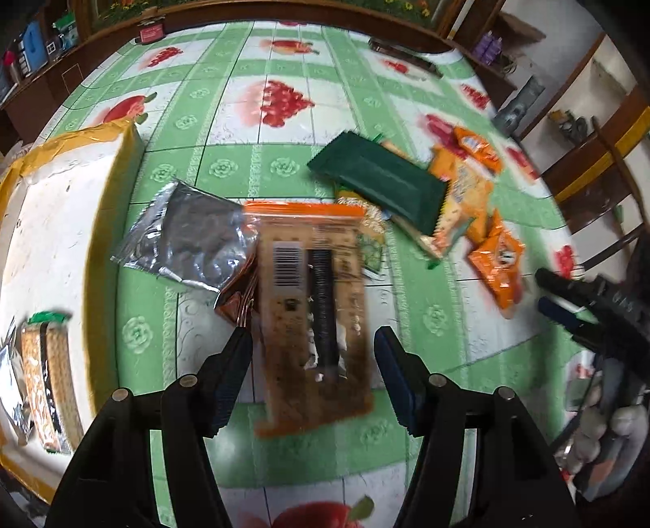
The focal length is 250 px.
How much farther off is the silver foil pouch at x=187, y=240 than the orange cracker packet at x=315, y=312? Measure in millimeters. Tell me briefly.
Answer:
Depth-wise, the silver foil pouch at x=187, y=240 exceeds the orange cracker packet at x=315, y=312 by 23 millimeters.
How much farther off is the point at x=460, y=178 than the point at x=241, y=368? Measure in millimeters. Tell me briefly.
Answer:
Depth-wise, the point at x=460, y=178 exceeds the point at x=241, y=368 by 109 millimeters.
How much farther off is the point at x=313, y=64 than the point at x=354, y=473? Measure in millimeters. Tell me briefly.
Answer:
Depth-wise, the point at x=313, y=64 exceeds the point at x=354, y=473 by 151 millimeters.
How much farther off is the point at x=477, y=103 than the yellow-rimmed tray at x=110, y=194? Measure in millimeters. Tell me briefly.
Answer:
Depth-wise, the point at x=477, y=103 exceeds the yellow-rimmed tray at x=110, y=194 by 237 millimeters.
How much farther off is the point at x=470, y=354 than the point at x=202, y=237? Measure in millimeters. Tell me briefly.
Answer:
Depth-wise, the point at x=470, y=354 exceeds the point at x=202, y=237 by 31 millimeters.
